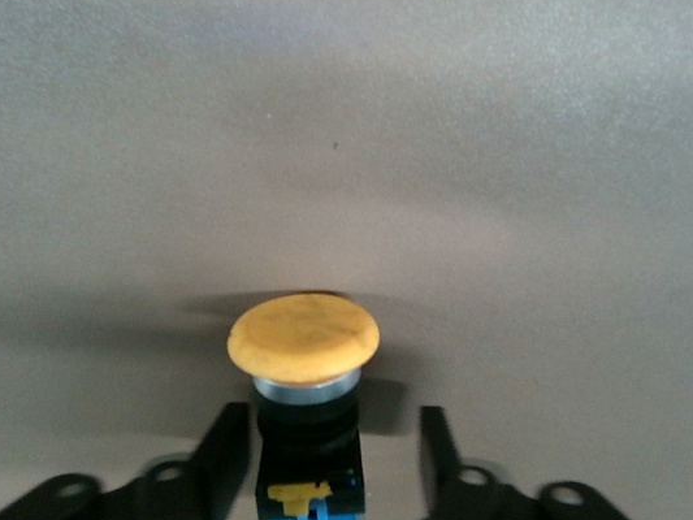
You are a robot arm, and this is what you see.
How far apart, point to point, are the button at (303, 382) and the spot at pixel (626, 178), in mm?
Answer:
103
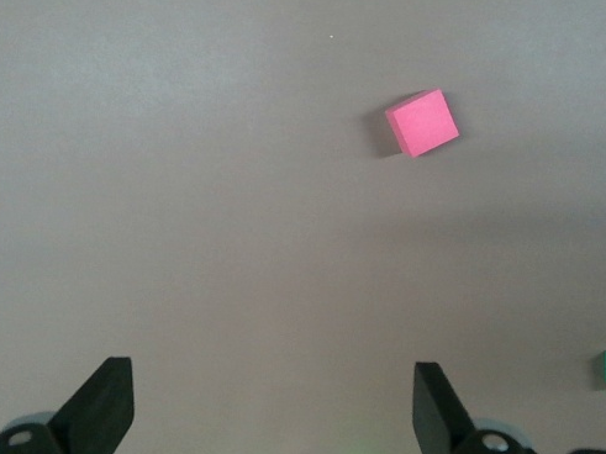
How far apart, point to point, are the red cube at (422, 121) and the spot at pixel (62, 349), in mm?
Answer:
590
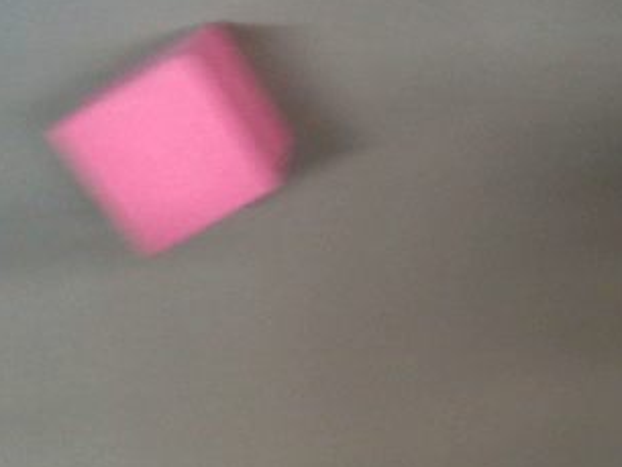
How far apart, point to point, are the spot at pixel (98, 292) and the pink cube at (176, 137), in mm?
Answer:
130
